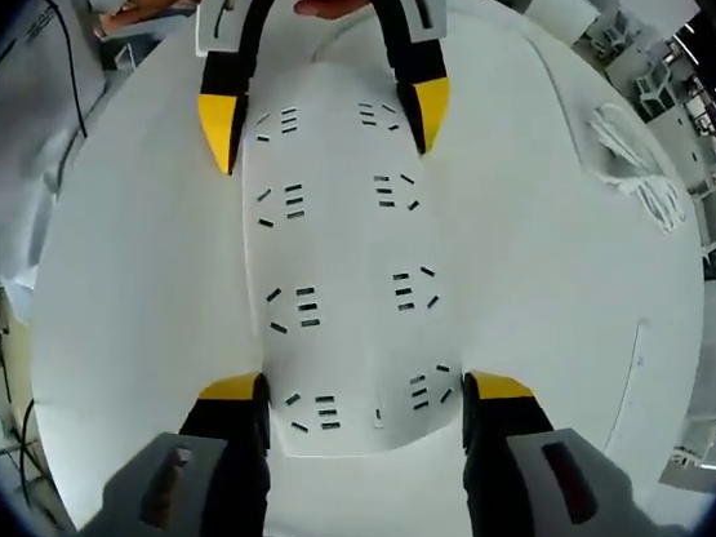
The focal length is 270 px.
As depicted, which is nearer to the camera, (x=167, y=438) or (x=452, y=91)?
(x=167, y=438)

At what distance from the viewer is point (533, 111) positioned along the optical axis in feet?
0.594

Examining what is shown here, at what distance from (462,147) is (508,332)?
125 millimetres

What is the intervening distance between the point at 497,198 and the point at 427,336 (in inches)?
4.33

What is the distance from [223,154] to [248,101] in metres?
0.034

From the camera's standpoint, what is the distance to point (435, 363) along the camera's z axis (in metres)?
0.108

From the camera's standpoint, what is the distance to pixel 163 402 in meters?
0.117

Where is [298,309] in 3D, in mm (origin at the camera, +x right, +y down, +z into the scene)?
(-23, 16, 105)

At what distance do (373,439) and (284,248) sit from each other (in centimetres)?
8.7

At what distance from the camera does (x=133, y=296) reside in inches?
4.84

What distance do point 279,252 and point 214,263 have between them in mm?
51

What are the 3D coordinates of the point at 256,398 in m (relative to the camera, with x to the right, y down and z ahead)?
(-0.037, 0.047, 0.086)

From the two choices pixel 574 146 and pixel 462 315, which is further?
pixel 574 146

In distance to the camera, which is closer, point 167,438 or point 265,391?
point 167,438

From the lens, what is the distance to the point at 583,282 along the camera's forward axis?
0.162 meters

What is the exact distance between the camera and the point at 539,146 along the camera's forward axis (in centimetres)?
17.4

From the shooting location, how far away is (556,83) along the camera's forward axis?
200 mm

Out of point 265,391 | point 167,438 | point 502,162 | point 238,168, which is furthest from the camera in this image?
point 502,162

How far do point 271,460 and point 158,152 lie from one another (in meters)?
0.206

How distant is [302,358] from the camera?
102 mm

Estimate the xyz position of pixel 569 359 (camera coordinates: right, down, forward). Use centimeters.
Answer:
(15.8, 7.0, 15.1)

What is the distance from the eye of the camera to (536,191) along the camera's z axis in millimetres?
166

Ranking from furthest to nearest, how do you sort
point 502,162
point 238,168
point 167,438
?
point 502,162 → point 238,168 → point 167,438
